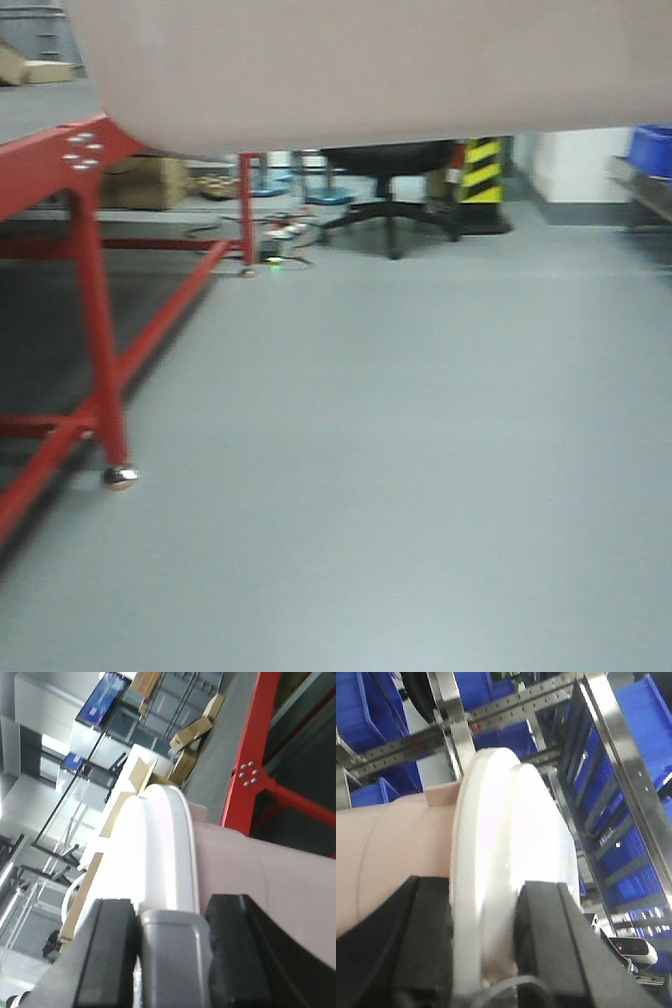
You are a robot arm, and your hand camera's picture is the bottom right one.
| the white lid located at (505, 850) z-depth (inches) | 4.5 |
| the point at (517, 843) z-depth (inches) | 4.7 |
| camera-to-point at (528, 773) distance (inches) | 5.6 |
